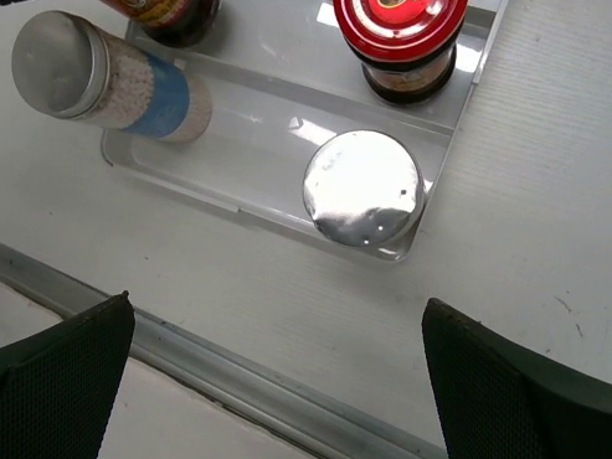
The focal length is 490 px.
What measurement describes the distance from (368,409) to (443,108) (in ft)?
0.808

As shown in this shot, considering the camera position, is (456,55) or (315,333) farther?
(315,333)

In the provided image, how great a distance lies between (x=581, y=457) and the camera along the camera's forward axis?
6.5 centimetres

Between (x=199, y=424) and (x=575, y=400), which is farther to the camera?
(x=199, y=424)

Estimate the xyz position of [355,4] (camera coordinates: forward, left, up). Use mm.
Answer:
(245, -25, 112)

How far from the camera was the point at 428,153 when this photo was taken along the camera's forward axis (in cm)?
37.2

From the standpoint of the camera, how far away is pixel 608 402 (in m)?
0.070

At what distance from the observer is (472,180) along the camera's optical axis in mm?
368

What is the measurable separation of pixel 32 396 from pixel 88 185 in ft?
1.312

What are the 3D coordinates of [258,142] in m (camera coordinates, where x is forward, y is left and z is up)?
(0.405, 0.039, 0.072)

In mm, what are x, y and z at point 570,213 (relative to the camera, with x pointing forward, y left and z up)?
(352, -190, 11)

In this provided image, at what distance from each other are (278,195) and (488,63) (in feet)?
0.612

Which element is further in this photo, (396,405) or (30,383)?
(396,405)

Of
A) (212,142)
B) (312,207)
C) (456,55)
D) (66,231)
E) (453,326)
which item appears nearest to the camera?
(453,326)

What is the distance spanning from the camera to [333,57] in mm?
386

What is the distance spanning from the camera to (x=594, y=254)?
34.8 cm

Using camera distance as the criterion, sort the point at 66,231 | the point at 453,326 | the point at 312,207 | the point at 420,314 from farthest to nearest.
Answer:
the point at 66,231 > the point at 420,314 > the point at 312,207 > the point at 453,326

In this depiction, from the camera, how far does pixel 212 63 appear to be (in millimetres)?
410

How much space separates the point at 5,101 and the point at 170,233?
0.221 m

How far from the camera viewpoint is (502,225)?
364mm

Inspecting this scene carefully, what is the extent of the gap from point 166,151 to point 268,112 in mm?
98

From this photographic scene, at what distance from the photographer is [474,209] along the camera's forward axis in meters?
0.368

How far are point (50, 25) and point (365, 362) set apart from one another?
1.048ft
